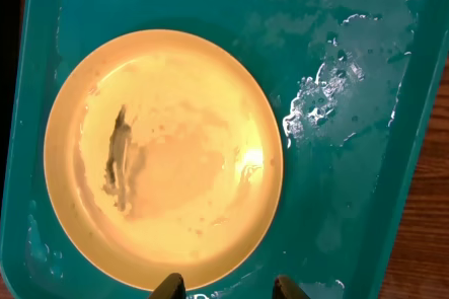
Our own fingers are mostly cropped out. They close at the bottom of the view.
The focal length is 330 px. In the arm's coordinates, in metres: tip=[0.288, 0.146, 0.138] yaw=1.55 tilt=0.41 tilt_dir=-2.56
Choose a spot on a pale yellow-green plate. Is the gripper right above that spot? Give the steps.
Pale yellow-green plate: pixel (174, 218)
Where the gripper would land: (274, 206)
Offset right in the image ≈ -0.077 m
Offset up in the image ≈ -0.015 m
Image right, in the arm's axes = (cos(yaw), sin(yaw)) = (cos(1.55), sin(1.55)) = (0.021, 1.000)
Image up, in the arm's axes = (-sin(yaw), cos(yaw)) = (-1.000, 0.021)
Move = offset right × image right + offset up × image up = -0.077 × (0.021, 1.000) + (-0.015) × (-1.000, 0.021) = (0.013, -0.077) m
Target = tip + move = (0.288, 0.146) + (0.013, -0.077) = (0.301, 0.069) m
Distance to move = √(0.013² + (-0.077)²) = 0.078 m
Lined up (within 0.02 m)? 0.078 ≥ 0.02, so no
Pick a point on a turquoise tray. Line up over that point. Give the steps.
Turquoise tray: pixel (342, 51)
Where the gripper would land: (274, 206)
Offset right in the image ≈ 0.041 m
Offset up in the image ≈ 0.104 m
Image right, in the arm's axes = (cos(yaw), sin(yaw)) = (cos(1.55), sin(1.55)) = (0.021, 1.000)
Image up, in the arm's axes = (-sin(yaw), cos(yaw)) = (-1.000, 0.021)
Move = offset right × image right + offset up × image up = 0.041 × (0.021, 1.000) + 0.104 × (-1.000, 0.021) = (-0.103, 0.043) m
Target = tip + move = (0.288, 0.146) + (-0.103, 0.043) = (0.185, 0.189) m
Distance to move = √((-0.103)² + 0.043²) = 0.112 m
Already lined up (within 0.02 m)? 0.112 ≥ 0.02, so no
